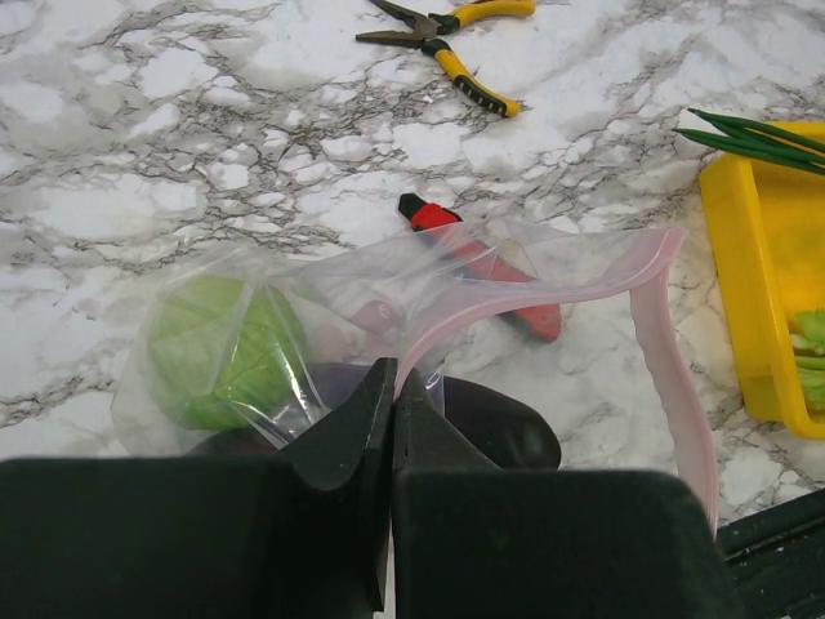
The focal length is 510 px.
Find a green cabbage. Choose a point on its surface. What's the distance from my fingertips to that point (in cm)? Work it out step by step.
Where the fingertips would meet: pixel (394, 379), depth ≈ 14.9 cm
Green cabbage: pixel (224, 341), depth ≈ 28.2 cm
Ahead = object depth - fingertip depth = 28.2 - 14.9 = 13.3 cm
Right of the fingertips ≈ -10.1 cm
Down from the fingertips ≈ -0.5 cm
Straight-line distance = sqrt(ahead^2 + right^2 + down^2) = sqrt(13.3^2 + (-10.1)^2 + (-0.5)^2) = 16.7 cm
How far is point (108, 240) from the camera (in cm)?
36.1
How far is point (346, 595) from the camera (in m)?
0.069
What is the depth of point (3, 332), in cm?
33.8
